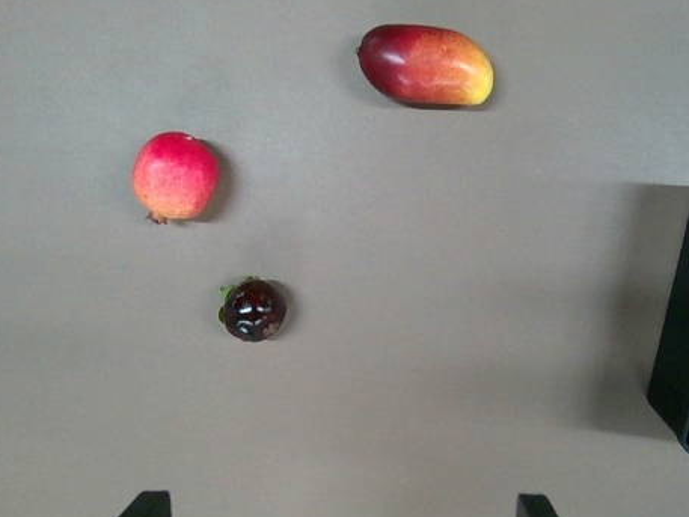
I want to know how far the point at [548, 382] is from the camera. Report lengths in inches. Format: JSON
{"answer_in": 22.8}
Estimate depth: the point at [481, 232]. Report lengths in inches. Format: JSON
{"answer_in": 22.6}
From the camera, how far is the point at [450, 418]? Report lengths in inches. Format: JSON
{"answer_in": 23.4}
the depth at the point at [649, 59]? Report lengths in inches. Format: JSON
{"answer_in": 21.3}
